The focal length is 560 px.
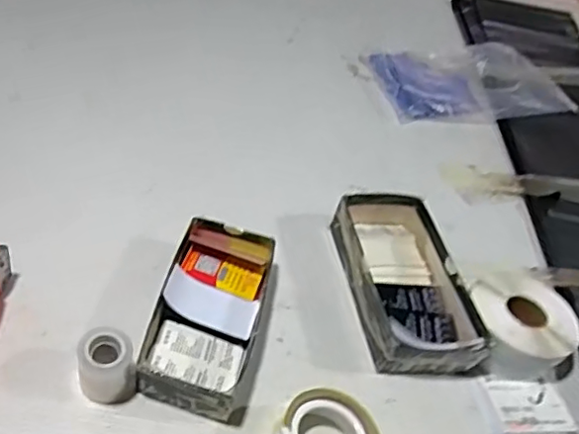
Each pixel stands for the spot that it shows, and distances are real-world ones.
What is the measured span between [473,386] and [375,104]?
49.9 cm

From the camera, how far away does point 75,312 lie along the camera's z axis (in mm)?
589

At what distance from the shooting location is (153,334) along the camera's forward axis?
1.914 ft

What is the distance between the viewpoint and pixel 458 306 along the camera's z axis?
684 mm

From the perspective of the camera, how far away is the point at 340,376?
2.026 feet

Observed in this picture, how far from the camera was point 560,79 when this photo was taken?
1097 millimetres

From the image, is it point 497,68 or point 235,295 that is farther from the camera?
point 497,68

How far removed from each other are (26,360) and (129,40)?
2.619ft

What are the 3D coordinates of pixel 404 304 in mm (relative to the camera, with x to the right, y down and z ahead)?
(121, 101, 688)

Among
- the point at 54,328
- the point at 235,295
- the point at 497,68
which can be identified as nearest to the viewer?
the point at 54,328

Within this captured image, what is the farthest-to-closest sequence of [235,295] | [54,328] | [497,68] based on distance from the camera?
[497,68], [235,295], [54,328]

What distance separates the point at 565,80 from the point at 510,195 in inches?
12.96

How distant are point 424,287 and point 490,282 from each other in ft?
0.222

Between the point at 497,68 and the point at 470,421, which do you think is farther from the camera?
the point at 497,68

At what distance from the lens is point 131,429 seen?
1.709 feet

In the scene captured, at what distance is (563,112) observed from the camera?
41.15 inches

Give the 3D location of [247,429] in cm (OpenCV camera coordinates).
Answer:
(-4.5, 21.1, 55.7)

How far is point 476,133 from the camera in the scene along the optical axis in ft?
3.174

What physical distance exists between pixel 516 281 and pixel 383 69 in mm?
475

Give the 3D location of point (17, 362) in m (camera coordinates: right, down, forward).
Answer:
(-0.282, 0.153, 0.528)

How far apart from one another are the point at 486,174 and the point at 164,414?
0.597m

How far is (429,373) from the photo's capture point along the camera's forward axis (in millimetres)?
650
